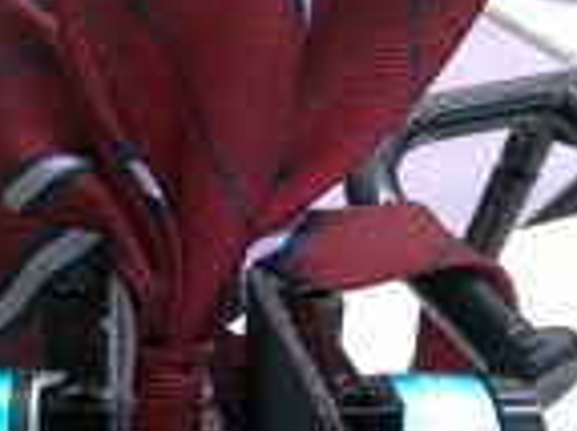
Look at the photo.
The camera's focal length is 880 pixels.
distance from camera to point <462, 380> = 3.3 inches
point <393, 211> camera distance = 4.1 inches
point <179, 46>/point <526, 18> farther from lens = point <526, 18>
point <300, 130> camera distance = 3.5 inches
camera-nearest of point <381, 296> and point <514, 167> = point <514, 167>
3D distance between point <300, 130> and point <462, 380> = 1.1 inches
